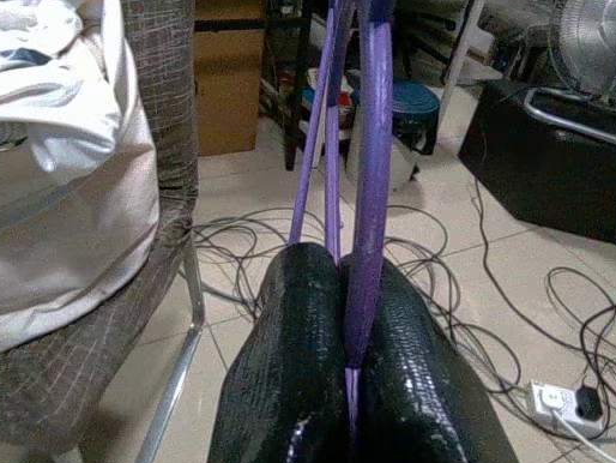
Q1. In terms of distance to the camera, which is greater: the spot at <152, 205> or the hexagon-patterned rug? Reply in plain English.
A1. I'd need a view that shows the hexagon-patterned rug, and this one doesn't.

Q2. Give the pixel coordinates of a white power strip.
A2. <561, 402>

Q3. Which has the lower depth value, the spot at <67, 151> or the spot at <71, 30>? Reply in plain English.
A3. The spot at <67, 151> is in front.

